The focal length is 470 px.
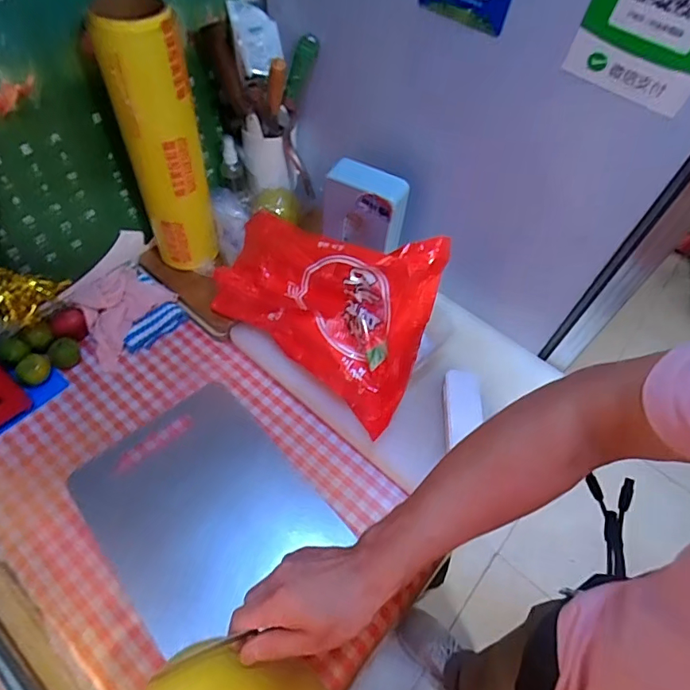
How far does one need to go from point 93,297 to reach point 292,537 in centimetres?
46.9

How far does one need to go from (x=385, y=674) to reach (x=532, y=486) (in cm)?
102.4

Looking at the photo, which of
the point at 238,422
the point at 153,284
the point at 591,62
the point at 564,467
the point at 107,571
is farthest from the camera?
the point at 153,284

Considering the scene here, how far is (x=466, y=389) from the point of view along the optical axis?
649mm

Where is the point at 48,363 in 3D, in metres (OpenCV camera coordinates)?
(-0.421, 0.027, 0.658)

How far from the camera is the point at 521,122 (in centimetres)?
77.5

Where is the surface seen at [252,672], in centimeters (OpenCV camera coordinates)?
(-7.9, 27.7, 40.0)

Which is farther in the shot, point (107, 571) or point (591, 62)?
point (107, 571)

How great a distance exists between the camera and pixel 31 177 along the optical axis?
602mm

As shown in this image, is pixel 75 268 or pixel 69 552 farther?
pixel 75 268

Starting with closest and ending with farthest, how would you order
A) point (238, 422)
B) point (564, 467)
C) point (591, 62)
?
1. point (564, 467)
2. point (591, 62)
3. point (238, 422)

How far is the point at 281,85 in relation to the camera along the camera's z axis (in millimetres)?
668

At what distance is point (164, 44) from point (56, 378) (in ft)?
1.560

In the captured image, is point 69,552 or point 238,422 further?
point 238,422

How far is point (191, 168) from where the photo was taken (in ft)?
2.124

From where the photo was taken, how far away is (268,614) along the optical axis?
386 mm

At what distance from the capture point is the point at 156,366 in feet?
2.317

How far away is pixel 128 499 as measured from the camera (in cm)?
58.9

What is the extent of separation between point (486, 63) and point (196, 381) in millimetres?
587

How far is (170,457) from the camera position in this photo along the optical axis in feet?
2.069

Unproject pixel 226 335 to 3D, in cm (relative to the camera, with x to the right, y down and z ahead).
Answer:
(-18.5, -1.6, 73.1)

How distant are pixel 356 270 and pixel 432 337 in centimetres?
19.2

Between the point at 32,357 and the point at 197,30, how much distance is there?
1.684 ft
